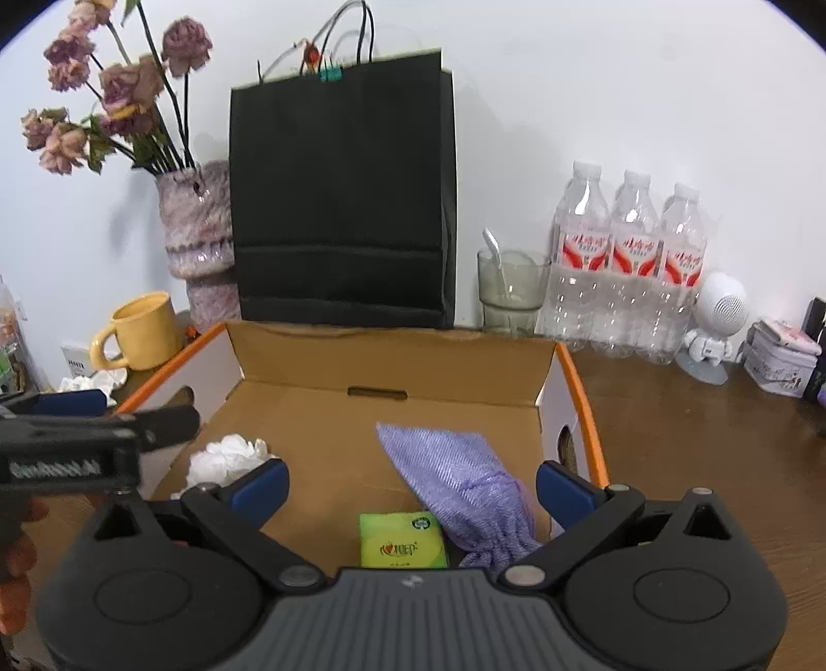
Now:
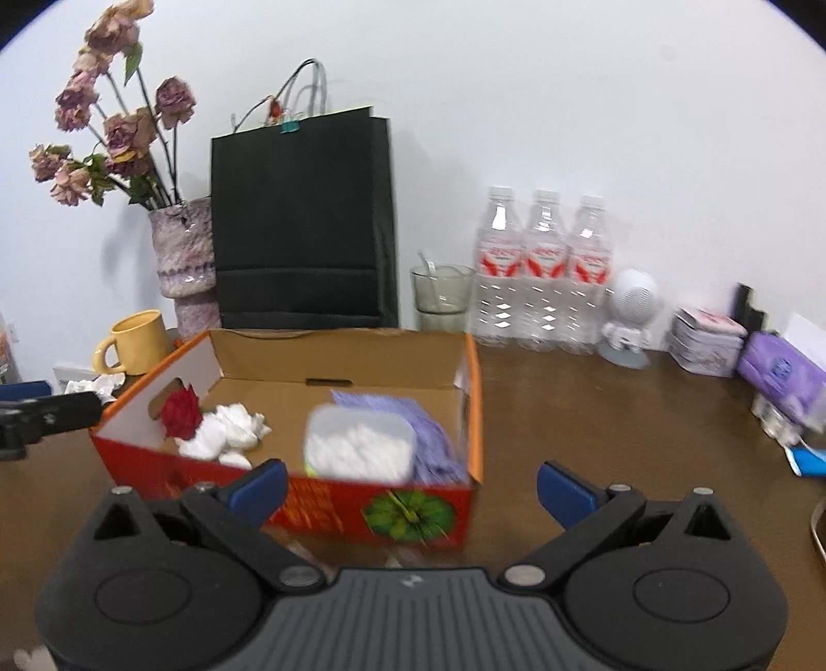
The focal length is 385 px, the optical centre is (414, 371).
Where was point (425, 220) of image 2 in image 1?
[492, 194]
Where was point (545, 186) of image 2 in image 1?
[634, 167]
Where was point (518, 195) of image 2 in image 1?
[604, 175]
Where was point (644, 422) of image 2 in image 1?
[733, 455]
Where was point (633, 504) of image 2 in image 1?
on the gripper
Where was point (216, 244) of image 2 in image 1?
[235, 216]
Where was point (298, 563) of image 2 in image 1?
on the gripper
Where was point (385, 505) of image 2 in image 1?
hidden
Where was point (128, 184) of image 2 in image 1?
[131, 146]
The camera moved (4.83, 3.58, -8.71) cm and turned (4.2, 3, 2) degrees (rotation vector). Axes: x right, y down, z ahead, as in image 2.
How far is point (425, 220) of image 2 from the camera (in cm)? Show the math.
In image 1: (492, 194)
Lens distortion: too large to triangulate
Depth ≈ 52.7 cm
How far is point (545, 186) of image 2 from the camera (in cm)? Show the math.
In image 1: (634, 167)
Lens distortion: too large to triangulate
Depth ≈ 47.1 cm
